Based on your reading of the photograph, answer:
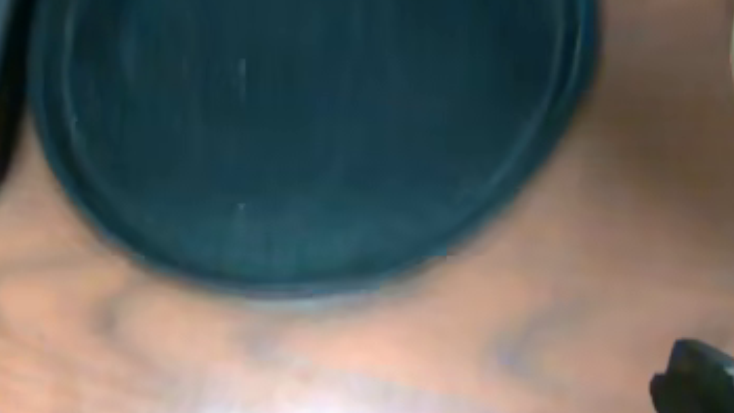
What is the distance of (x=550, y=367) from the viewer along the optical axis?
0.37 meters

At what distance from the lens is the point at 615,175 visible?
385 mm

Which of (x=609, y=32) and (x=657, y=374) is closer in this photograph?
(x=657, y=374)

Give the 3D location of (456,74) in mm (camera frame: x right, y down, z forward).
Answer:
(52, -79, 406)

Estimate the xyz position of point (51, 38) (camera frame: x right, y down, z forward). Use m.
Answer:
(-0.218, -0.116, 0.444)

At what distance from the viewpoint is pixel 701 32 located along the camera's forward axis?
1.293 feet

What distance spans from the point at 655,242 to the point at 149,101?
311 mm

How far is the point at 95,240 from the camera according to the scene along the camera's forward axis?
0.42m

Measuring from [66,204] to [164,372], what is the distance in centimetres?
12.9

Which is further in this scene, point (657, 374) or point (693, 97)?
point (693, 97)

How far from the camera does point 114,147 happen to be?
0.43m

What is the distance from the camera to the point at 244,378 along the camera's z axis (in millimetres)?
391

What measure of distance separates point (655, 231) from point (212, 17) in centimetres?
29.6

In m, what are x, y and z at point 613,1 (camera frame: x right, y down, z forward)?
(0.144, -0.121, 0.405)

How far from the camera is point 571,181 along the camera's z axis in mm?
387

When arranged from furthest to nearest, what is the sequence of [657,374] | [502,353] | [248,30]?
1. [248,30]
2. [502,353]
3. [657,374]

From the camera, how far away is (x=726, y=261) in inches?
14.50

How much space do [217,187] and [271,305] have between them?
0.08 metres

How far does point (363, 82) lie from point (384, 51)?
0.078 feet

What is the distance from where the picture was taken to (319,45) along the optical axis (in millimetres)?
423

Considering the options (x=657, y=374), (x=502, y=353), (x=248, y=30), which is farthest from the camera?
(x=248, y=30)

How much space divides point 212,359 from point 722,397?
0.35 metres

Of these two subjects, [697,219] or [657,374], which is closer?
[657,374]
